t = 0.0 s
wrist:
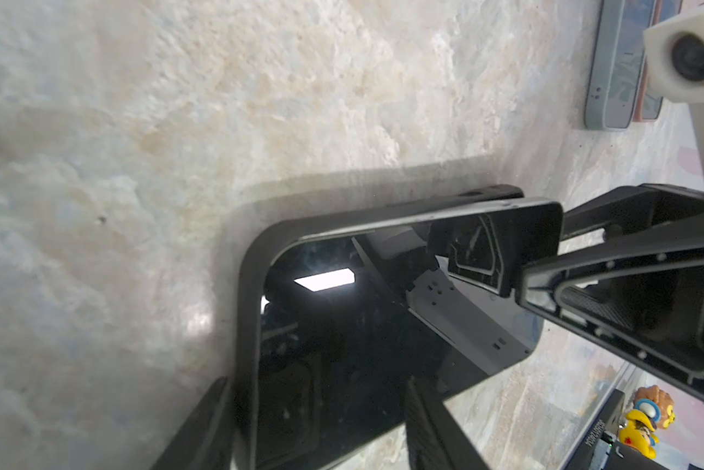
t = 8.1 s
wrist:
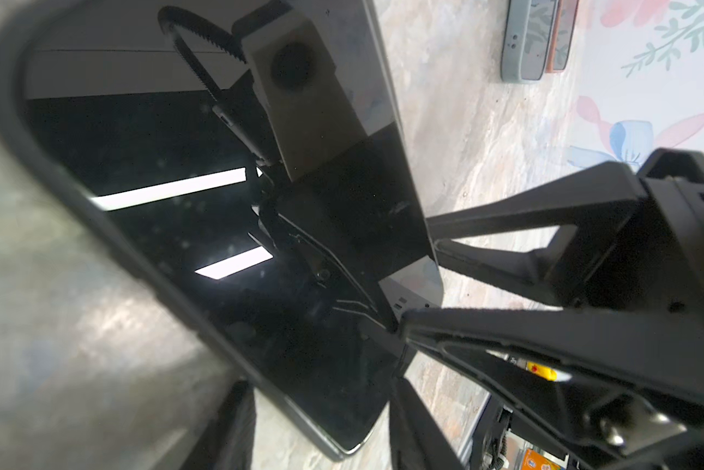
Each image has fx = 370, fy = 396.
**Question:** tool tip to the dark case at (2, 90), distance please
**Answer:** From the fingertips, the distance to the dark case at (2, 90) comes to 0.088 meters.

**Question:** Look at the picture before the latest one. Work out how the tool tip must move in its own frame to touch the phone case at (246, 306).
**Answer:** For the tool tip to get to the phone case at (246, 306), move it 0.018 meters to the left, 0.022 meters up and 0.008 meters forward.

